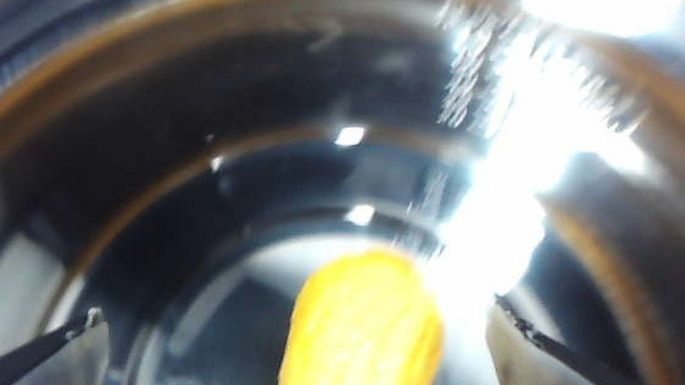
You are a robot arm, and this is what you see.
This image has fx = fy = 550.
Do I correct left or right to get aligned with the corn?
right

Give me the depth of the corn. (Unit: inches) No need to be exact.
5 in

